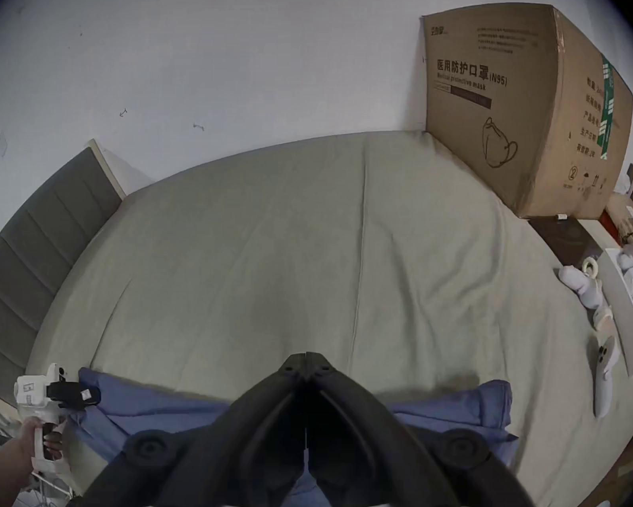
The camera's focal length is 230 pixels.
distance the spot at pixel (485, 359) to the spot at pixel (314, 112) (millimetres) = 891
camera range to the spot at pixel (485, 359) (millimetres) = 214
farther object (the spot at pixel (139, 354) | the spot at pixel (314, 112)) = spot at pixel (314, 112)
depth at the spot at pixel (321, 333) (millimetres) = 279
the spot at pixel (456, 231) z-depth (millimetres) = 370
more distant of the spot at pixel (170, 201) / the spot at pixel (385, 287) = spot at pixel (170, 201)
